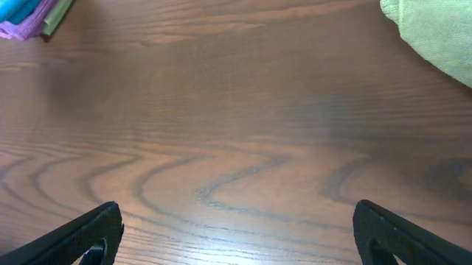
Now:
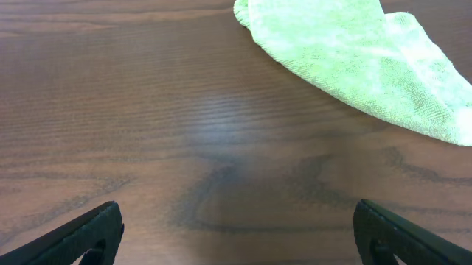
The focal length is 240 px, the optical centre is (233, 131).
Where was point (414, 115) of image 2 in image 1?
out of view
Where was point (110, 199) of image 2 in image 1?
[274, 171]
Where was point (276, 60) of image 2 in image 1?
[426, 59]
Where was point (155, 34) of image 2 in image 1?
[299, 31]
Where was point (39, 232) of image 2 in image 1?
[231, 185]
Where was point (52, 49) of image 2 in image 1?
[218, 49]
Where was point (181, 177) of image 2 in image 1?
[326, 162]
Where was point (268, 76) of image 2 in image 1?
[413, 75]
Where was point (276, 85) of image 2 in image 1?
[420, 84]
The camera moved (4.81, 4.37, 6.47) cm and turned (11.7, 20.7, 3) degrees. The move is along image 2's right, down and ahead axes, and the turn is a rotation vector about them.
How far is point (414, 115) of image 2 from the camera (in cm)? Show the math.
Same point in image 1: out of view, so can't triangulate
Depth by eye: about 18.6 cm
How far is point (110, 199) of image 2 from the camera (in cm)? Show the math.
Same point in image 1: (274, 171)
Lens distortion: small
With the camera's turn undone = (274, 171) rotated by (-11.7, -20.7, -3) degrees = (189, 225)
Parallax in x = 189 - 110 = 79 px
Pixels from centre = 189 - 233 = -44 px
Depth = (focal length * move right - pixels from centre * move ahead) / parallax = (240 * 4.81 - (-44) * 6.47) / 79 = (1154.4 - (-284.68)) / 79 = 1439.08 / 79 = 18.2 cm
